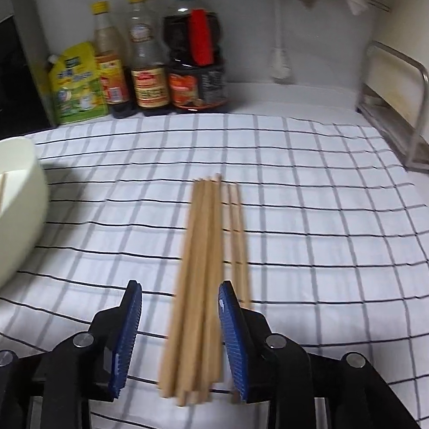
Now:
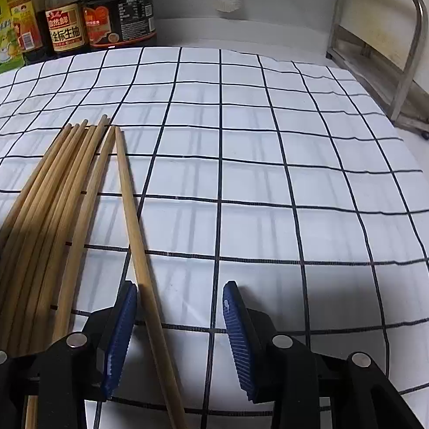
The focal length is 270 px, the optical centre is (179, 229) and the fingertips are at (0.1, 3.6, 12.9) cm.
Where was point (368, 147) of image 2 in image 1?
[390, 192]
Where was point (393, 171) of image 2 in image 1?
[407, 208]
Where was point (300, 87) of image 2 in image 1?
[343, 148]
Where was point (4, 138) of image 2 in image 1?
[129, 184]
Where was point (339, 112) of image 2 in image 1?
[370, 168]
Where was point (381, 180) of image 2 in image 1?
[399, 215]
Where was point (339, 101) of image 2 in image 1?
[370, 158]
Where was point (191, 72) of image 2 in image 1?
[268, 138]
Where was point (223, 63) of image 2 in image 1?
[288, 130]
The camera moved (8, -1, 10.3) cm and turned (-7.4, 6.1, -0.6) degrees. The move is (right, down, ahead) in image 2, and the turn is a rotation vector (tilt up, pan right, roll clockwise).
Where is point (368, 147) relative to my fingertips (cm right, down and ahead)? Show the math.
Same point in image 1: (390, 192)
Lens distortion: too large to triangulate
Depth by eye ≈ 17.9 cm
Right of the camera ≈ 16.0 cm
Down from the camera ≈ -6.9 cm
From the fingertips = (right, down, depth) − fingertips = (16.0, -6.9, 17.9) − (0.1, 3.6, 12.9) = (15.9, -10.5, 5.0) cm
Is that point where the fingertips would close? no
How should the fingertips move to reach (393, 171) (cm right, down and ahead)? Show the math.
Same point in image 1: (407, 208)
Lens distortion: too large to triangulate
Depth by eye ≈ 16.1 cm
Right of the camera ≈ 17.1 cm
Down from the camera ≈ -4.6 cm
From the fingertips = (right, down, depth) − fingertips = (17.1, -4.6, 16.1) − (0.1, 3.6, 12.9) = (17.0, -8.2, 3.2) cm
Is that point where the fingertips would close? no
